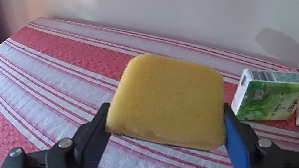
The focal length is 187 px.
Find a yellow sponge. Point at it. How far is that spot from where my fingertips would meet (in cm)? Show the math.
Where the fingertips would meet: at (166, 105), depth ≈ 13.1 cm
Yellow sponge: at (167, 100), depth ≈ 9.8 cm
Ahead = object depth - fingertip depth = 9.8 - 13.1 = -3.3 cm
Right of the fingertips ≈ 0.1 cm
Down from the fingertips ≈ -1.1 cm
Straight-line distance = sqrt(ahead^2 + right^2 + down^2) = sqrt((-3.3)^2 + 0.1^2 + (-1.1)^2) = 3.5 cm
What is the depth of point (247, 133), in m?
0.081
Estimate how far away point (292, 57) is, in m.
0.259
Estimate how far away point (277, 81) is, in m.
0.153
